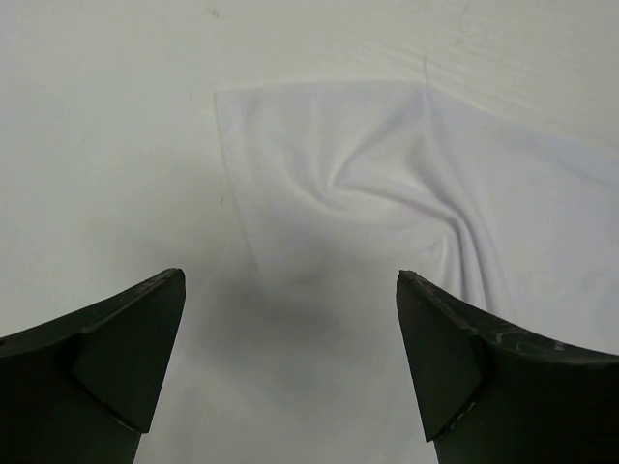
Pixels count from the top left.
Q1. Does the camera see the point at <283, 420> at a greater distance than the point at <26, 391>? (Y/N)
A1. Y

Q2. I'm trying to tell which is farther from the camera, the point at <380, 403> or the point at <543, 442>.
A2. The point at <380, 403>

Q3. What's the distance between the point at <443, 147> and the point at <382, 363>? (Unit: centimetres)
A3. 15.4 cm

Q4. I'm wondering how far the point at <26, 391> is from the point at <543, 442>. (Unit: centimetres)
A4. 8.9 cm

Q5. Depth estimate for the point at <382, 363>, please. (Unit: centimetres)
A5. 26.6 cm

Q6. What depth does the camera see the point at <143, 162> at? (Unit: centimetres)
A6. 27.0 cm

